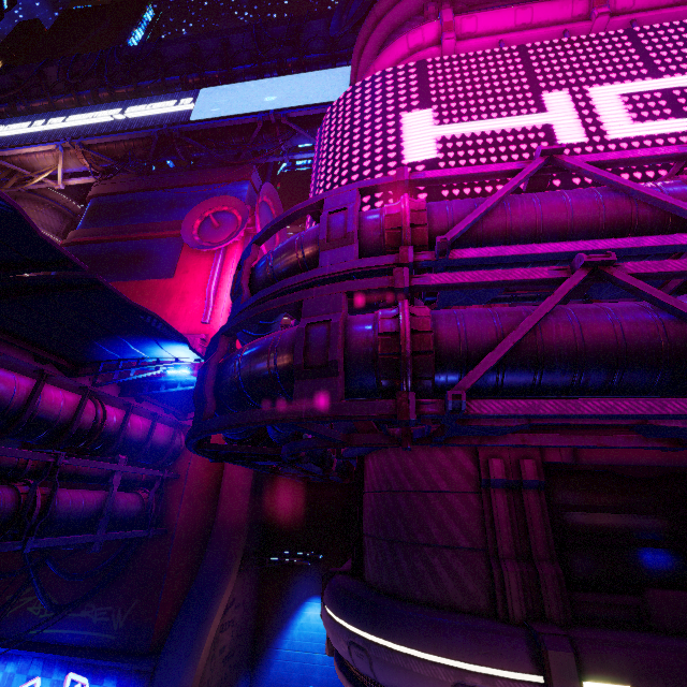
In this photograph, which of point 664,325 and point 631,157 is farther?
point 631,157

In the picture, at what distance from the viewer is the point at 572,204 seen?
231 inches

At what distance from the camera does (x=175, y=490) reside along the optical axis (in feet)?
50.1

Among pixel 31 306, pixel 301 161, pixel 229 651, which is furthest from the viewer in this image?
pixel 301 161

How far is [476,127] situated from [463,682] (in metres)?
11.5

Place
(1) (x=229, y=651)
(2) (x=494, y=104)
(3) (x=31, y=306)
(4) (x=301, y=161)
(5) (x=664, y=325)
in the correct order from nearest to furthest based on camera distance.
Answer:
1. (5) (x=664, y=325)
2. (3) (x=31, y=306)
3. (2) (x=494, y=104)
4. (1) (x=229, y=651)
5. (4) (x=301, y=161)

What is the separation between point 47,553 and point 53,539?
1.86 meters

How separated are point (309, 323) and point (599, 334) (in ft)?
13.0

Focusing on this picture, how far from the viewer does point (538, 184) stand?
6.51m

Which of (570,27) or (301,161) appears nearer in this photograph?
(570,27)

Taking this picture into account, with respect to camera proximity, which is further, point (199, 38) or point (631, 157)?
point (199, 38)

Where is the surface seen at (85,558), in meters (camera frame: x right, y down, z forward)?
(-10.96, 9.14, 14.59)

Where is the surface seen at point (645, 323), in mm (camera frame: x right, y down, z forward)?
(3924, -258, 4461)

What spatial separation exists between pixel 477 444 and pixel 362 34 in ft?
65.8

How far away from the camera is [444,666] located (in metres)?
5.36

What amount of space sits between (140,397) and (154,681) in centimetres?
952

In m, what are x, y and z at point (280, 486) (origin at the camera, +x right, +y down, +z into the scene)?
(-3.70, 8.45, 20.27)

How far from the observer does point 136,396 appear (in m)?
12.6

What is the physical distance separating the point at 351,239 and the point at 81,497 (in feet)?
39.9

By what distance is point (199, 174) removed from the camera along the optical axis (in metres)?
25.0

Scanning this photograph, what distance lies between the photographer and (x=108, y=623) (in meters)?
13.4

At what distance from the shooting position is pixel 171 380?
1191 centimetres

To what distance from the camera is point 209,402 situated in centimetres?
631
